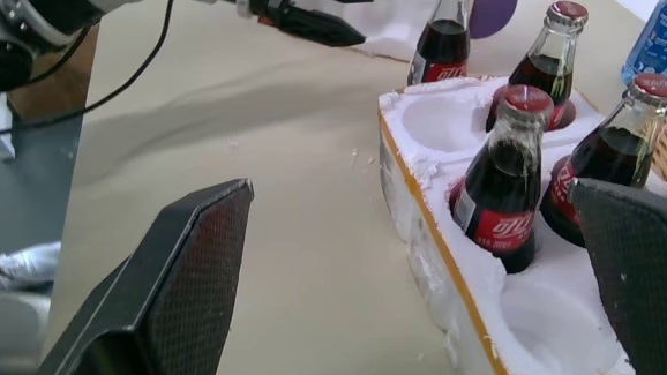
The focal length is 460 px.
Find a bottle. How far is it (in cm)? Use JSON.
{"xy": [615, 154], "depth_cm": 28.1}
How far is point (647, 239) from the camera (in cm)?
7.4
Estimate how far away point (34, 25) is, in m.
0.368
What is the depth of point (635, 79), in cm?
26.4
